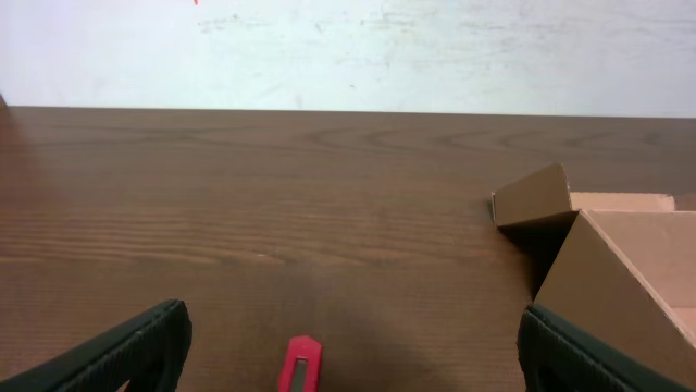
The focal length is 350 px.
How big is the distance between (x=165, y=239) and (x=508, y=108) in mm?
545

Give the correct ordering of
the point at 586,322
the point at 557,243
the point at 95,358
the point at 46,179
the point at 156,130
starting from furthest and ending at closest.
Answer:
the point at 156,130 → the point at 46,179 → the point at 557,243 → the point at 586,322 → the point at 95,358

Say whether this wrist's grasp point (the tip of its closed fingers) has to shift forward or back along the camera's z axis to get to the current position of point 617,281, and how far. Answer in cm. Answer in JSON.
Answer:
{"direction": "forward", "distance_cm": 11.0}

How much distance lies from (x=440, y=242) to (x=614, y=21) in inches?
18.35

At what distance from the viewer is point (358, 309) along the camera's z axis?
288 mm

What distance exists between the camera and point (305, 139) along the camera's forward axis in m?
0.516

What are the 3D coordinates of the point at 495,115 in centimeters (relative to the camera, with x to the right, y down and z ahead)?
(24.6, -13.9, 60.3)

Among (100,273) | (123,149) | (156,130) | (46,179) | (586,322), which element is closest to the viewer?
(586,322)

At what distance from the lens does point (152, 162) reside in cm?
45.8

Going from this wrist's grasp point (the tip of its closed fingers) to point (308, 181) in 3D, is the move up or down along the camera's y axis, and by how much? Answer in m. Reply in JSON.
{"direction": "up", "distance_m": 0.053}

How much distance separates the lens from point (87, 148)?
0.483 metres

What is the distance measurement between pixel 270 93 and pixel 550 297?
0.487 m

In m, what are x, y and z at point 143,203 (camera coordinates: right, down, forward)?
(-0.233, 0.007, 0.391)

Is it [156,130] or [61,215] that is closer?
[61,215]

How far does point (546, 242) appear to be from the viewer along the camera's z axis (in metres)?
0.357

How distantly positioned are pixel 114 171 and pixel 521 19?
23.52 inches

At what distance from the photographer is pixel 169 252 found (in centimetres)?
33.3

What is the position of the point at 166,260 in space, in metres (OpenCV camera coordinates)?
(-0.171, 0.059, 0.324)

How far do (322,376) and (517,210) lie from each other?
0.223 metres

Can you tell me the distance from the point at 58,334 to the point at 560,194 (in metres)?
0.392

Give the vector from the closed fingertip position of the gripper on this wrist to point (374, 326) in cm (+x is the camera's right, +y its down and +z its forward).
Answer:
(1.9, 6.7, 18.1)

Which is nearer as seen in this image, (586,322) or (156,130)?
(586,322)

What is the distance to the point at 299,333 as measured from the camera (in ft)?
0.884

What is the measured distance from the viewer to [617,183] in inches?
17.57

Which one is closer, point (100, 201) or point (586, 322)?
point (586, 322)

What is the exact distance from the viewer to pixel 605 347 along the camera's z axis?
7.0 centimetres

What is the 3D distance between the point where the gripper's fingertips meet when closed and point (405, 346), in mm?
190
